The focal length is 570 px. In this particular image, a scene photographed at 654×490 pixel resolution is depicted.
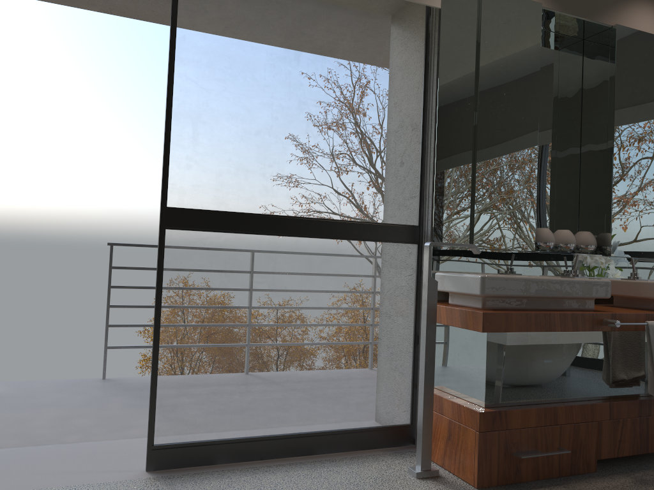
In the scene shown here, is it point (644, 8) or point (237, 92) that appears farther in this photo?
point (237, 92)

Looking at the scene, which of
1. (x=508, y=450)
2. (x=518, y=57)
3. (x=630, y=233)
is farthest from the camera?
(x=630, y=233)

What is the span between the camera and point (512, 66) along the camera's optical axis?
9.64 feet

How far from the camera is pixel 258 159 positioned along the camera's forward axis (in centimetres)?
482

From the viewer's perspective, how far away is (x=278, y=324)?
26.3ft

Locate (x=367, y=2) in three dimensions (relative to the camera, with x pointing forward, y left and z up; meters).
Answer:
(7.59, -0.54, 3.18)

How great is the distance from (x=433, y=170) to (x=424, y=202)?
164 millimetres

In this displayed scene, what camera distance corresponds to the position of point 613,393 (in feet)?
8.62

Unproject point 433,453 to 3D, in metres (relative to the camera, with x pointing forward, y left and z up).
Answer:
(2.56, -0.48, -0.97)

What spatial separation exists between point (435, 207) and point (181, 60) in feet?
10.1

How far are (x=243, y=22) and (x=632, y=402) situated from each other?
716cm

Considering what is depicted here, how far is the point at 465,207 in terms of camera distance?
283 cm

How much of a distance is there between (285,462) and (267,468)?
11 centimetres

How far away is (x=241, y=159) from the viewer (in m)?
4.90

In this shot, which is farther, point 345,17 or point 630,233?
point 345,17

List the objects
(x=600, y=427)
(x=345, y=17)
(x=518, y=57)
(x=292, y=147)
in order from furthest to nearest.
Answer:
1. (x=345, y=17)
2. (x=292, y=147)
3. (x=518, y=57)
4. (x=600, y=427)

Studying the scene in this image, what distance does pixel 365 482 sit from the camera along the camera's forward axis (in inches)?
90.2

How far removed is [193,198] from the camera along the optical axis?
4820 millimetres

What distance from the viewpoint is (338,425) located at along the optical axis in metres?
6.53

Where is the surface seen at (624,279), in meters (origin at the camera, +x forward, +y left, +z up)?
(2.96, -1.55, -0.21)

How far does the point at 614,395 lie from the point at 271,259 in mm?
2835

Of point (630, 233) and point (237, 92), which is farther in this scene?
point (237, 92)

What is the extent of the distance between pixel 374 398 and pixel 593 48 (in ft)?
16.2
